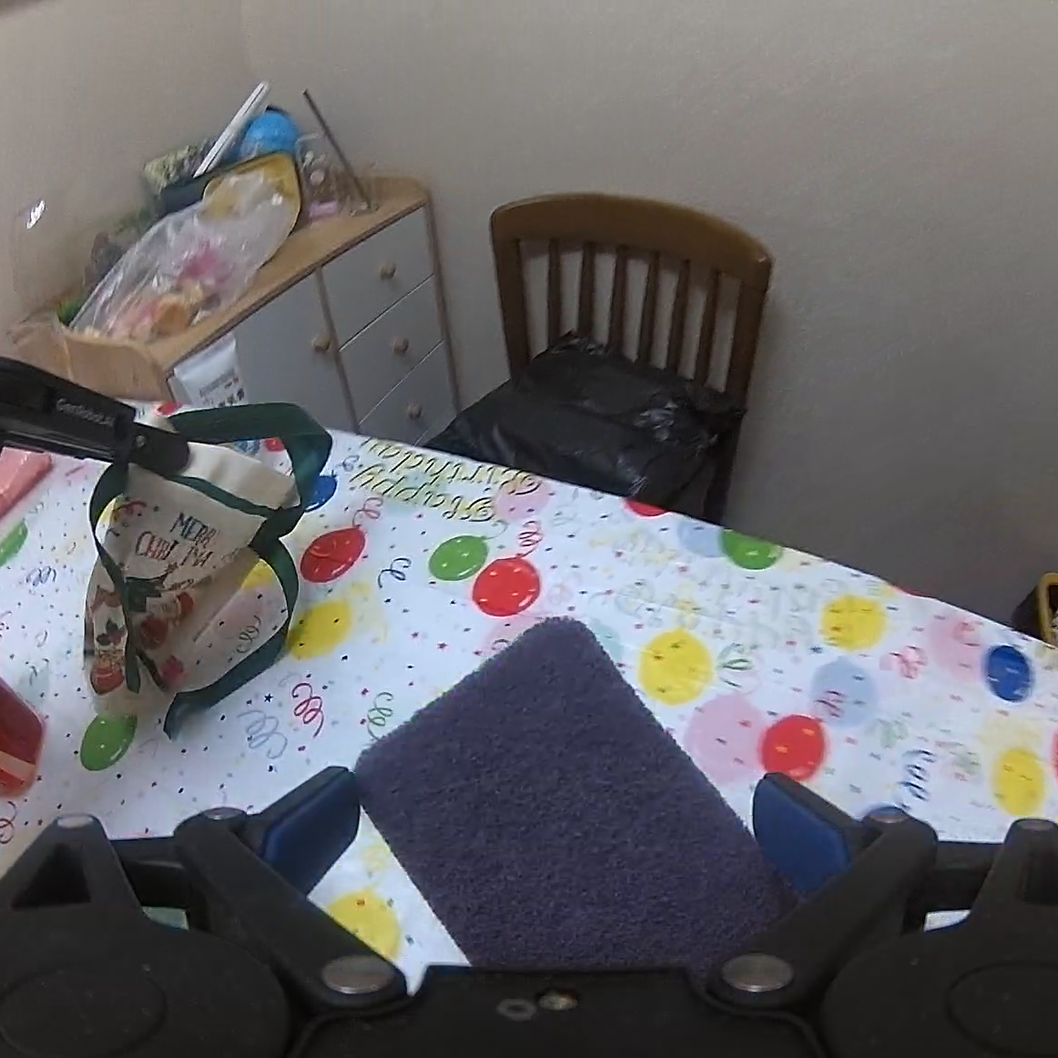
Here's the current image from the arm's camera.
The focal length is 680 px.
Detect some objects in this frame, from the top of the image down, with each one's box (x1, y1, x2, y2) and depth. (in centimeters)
1. blue ball: [236, 108, 300, 160]; 79.0 cm
2. clear plastic bag: [71, 173, 297, 343]; 61.9 cm
3. wooden chair: [490, 193, 772, 521]; 88.2 cm
4. white drawer cabinet: [171, 204, 458, 442]; 88.3 cm
5. black plastic bag: [429, 335, 744, 508]; 90.5 cm
6. dark purple cloth: [355, 620, 792, 971]; 13.5 cm

